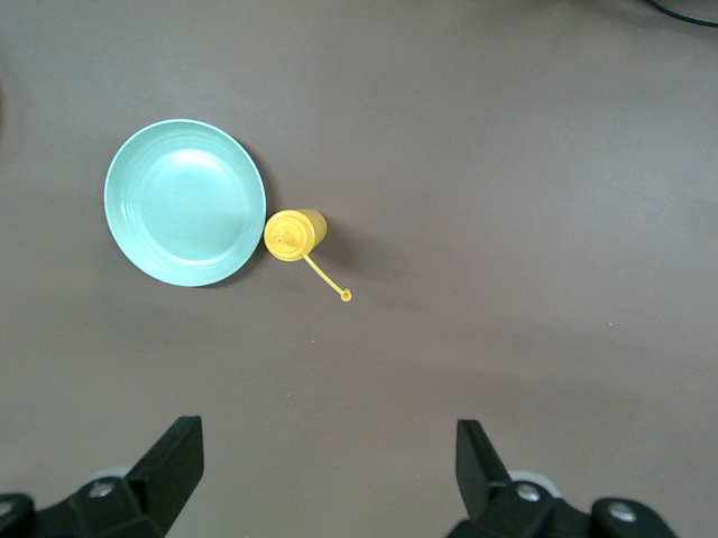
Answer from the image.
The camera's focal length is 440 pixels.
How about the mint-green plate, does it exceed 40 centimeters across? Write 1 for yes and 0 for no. 0
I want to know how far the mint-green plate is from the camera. 54.1 centimeters
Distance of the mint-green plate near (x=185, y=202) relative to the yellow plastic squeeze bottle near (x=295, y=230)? 22.4 centimeters
